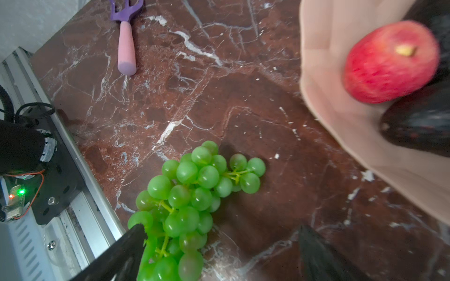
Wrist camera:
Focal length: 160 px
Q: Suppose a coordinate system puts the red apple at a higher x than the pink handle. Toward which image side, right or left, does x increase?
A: right
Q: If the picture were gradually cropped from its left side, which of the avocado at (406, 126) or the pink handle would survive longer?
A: the avocado
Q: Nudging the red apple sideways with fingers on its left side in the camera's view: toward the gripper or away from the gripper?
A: away from the gripper
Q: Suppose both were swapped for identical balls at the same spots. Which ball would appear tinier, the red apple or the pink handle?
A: the pink handle
